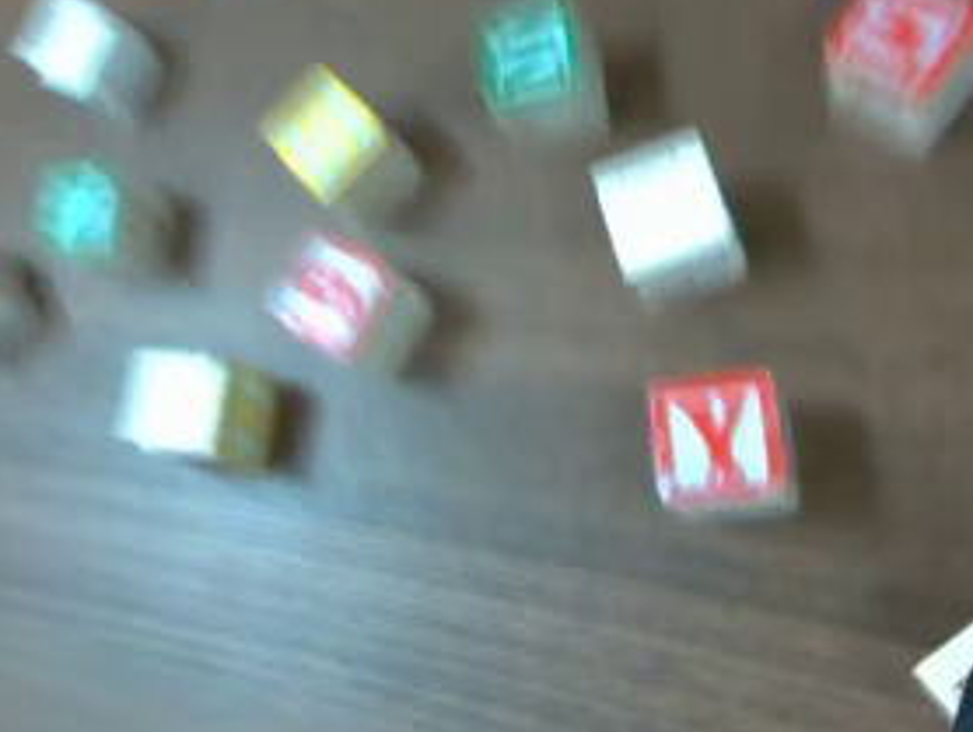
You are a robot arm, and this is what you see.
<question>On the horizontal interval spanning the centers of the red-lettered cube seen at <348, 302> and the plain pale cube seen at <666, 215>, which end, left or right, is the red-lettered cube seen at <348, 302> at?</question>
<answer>Left</answer>
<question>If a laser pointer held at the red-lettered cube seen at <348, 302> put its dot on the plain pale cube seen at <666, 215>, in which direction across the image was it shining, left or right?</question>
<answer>Right</answer>
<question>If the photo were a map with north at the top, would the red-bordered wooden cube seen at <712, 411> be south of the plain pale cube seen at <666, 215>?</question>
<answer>Yes</answer>
